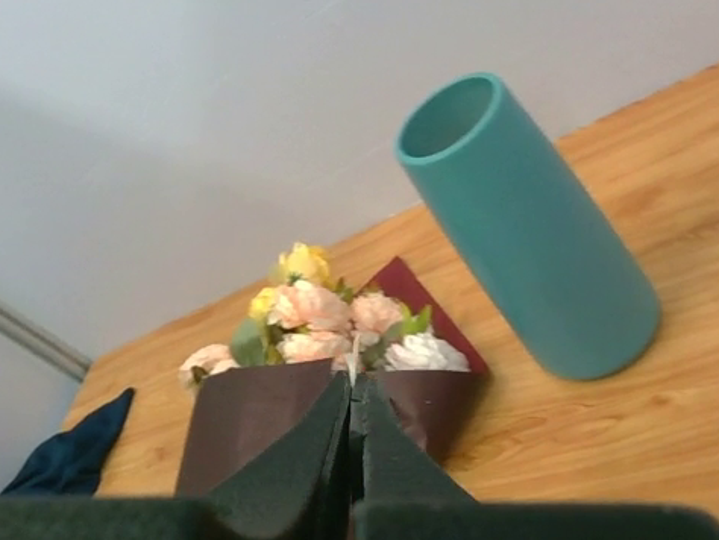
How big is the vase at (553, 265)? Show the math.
Physical size ≈ 21.8 cm
Opposite edges: (434, 95), (624, 366)
Size in pixels = √((624 - 434)² + (366 - 95)²) = 331 px
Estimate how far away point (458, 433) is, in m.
0.50
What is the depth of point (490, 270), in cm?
40.1
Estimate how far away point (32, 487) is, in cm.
81.7
